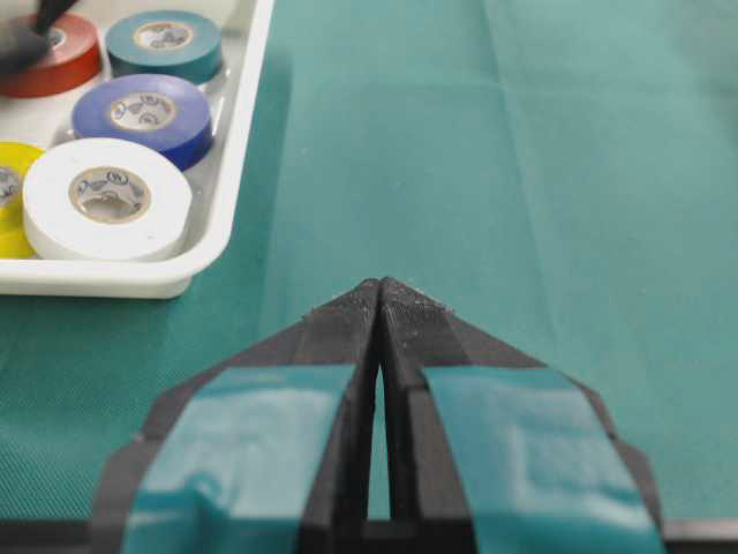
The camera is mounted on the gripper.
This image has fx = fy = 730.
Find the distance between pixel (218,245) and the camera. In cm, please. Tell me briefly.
Depth: 26.1 centimetres.
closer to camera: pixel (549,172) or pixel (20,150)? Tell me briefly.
Pixel (20,150), by the look of it.
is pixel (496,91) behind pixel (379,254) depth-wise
yep
